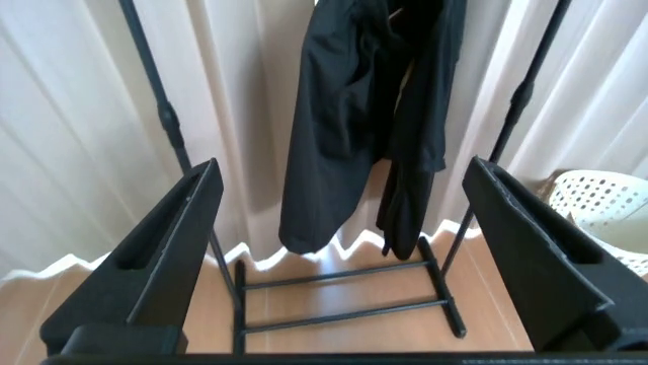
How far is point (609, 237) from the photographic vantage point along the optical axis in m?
1.21

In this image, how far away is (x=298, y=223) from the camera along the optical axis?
18.91 inches
